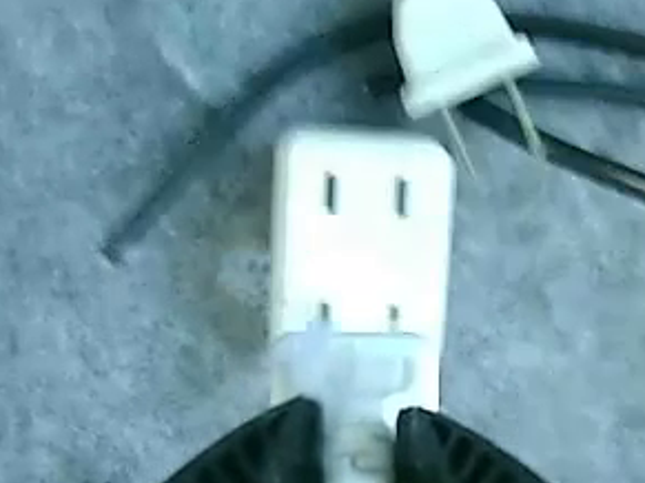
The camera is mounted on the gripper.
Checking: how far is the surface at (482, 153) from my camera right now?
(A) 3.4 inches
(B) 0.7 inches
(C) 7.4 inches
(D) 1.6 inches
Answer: (C)
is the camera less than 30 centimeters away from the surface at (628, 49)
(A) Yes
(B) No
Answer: (A)
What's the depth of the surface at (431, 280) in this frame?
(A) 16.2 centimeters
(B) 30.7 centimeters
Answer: (A)
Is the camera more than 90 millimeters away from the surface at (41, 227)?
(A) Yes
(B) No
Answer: (A)
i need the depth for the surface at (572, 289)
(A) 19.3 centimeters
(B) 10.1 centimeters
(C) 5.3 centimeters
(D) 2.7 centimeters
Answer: (A)
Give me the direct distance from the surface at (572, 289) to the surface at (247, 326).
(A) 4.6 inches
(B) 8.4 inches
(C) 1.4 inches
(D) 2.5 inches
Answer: (D)
